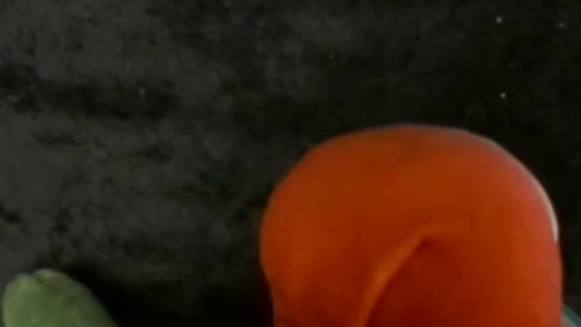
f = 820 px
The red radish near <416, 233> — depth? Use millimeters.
around 127 millimeters
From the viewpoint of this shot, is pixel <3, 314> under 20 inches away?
yes
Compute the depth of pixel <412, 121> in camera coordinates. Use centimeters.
around 20.6 centimeters
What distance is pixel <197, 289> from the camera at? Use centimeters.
around 21.3 centimeters
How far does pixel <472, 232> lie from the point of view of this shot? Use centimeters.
around 12.6 centimeters
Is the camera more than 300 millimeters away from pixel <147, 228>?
no
